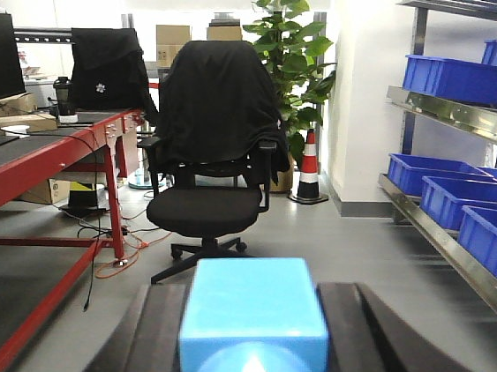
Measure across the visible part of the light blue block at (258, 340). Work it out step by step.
True span ≈ 2.8 cm
Opposite edges: (179, 340), (327, 340)
Span in pixels = 327 - 179 = 148 px
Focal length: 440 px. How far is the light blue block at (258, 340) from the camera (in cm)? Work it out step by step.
Distance = focal length * true span / span in pixels = 440 * 2.8 / 148 = 8.3 cm
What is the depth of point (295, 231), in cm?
267.0
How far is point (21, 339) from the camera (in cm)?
155.6
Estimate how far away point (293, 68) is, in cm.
290.9
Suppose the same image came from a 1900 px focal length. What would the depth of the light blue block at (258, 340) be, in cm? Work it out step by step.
Distance = focal length * true span / span in pixels = 1900 * 2.8 / 148 = 35.9 cm
